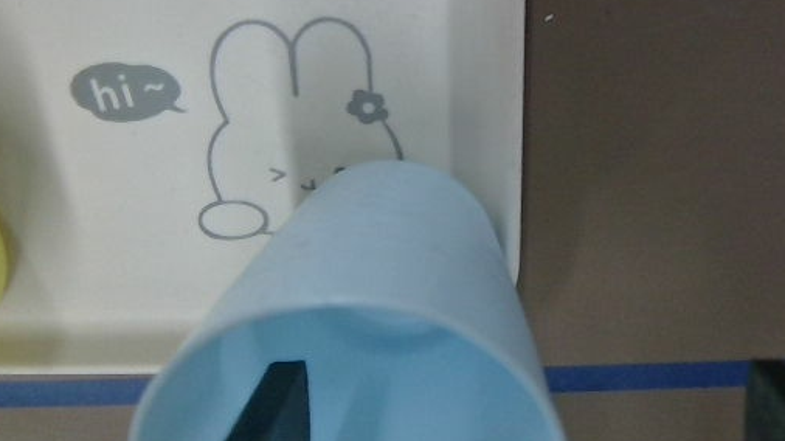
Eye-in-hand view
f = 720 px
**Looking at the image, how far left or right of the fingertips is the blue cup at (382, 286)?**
Should be 0.028 m to the left.

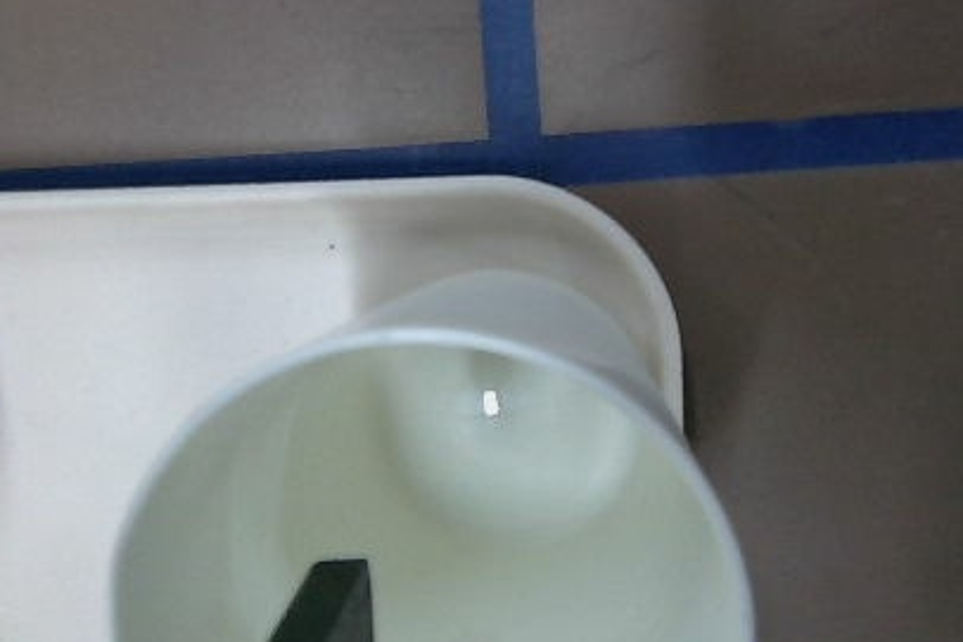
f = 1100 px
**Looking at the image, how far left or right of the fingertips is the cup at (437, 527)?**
Should be 0.051 m to the left.

